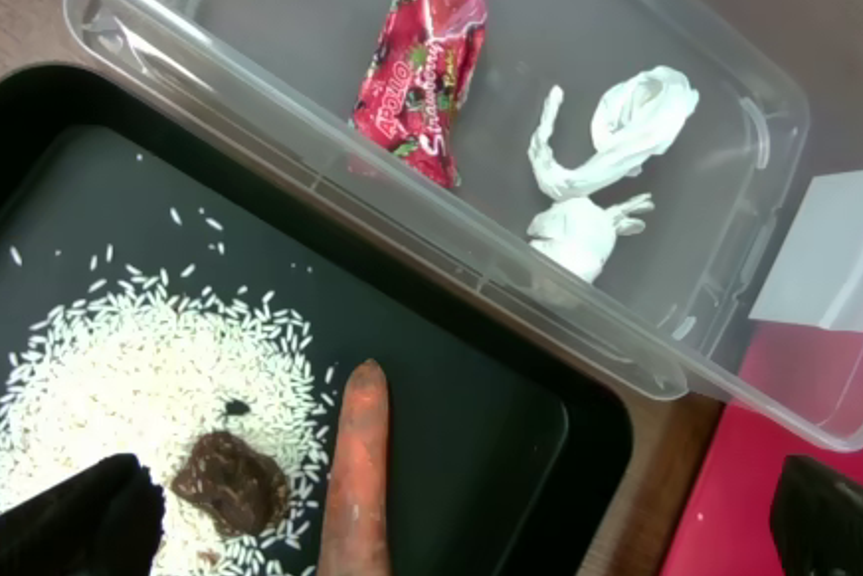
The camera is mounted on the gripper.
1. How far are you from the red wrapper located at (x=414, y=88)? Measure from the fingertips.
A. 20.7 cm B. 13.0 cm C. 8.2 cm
A
